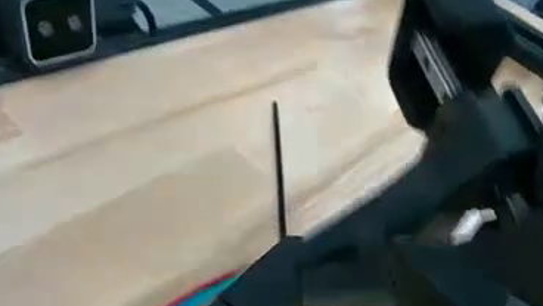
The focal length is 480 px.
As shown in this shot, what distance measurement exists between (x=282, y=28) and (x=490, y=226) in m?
0.328

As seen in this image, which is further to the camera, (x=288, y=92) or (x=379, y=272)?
(x=288, y=92)

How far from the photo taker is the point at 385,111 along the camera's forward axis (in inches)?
14.90

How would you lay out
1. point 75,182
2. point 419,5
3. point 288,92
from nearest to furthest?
point 419,5, point 75,182, point 288,92

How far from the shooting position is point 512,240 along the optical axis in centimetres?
12.6

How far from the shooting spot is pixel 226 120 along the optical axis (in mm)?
324

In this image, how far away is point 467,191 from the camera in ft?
0.461

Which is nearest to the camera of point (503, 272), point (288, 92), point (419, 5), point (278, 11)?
point (503, 272)

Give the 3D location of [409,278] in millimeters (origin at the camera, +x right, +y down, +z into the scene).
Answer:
(26, 24, 88)

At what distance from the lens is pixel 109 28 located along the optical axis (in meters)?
0.335

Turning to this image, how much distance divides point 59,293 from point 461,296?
0.192m

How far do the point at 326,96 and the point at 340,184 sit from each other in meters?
0.092

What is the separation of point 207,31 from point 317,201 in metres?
0.183

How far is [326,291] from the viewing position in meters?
0.146

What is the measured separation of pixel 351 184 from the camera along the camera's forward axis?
0.309 metres

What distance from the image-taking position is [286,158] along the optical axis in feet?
1.020

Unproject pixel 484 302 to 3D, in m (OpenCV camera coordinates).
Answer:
(0.032, 0.023, 0.068)

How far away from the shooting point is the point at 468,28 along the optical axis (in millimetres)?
163

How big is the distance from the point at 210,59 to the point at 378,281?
0.264 metres

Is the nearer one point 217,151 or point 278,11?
point 217,151

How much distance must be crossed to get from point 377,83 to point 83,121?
23.4 centimetres

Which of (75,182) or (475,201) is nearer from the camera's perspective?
(475,201)

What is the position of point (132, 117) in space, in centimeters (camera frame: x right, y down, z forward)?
(-8.4, -2.1, 30.4)
